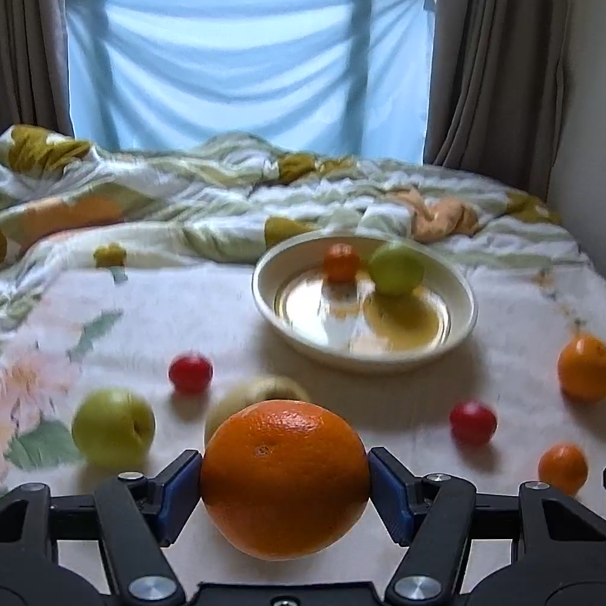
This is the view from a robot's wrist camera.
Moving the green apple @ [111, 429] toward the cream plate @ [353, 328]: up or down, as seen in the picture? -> up
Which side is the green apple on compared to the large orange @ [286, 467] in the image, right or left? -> left
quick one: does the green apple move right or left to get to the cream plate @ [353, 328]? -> right
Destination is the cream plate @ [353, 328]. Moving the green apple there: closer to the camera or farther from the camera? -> farther
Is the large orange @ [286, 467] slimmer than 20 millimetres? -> no
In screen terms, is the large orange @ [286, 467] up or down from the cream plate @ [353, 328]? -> down
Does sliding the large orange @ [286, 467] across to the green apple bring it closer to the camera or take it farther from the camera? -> farther
